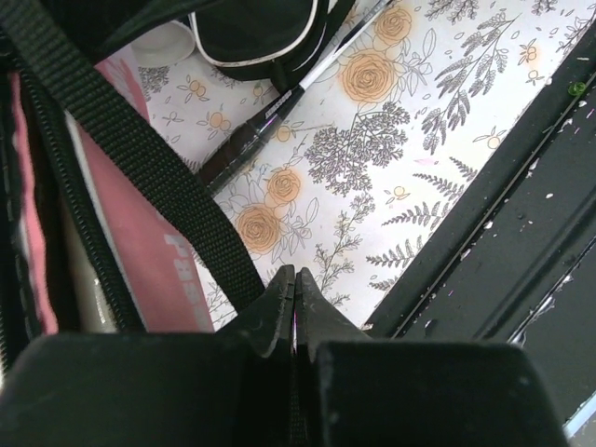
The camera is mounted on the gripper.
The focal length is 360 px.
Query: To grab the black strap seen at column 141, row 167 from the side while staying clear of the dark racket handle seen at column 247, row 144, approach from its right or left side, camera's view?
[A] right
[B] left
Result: B
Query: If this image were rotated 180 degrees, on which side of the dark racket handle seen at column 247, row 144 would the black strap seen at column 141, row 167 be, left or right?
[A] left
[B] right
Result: B
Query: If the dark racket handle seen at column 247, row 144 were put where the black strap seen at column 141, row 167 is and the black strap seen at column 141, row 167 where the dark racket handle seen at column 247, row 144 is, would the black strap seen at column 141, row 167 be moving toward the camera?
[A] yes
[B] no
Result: B
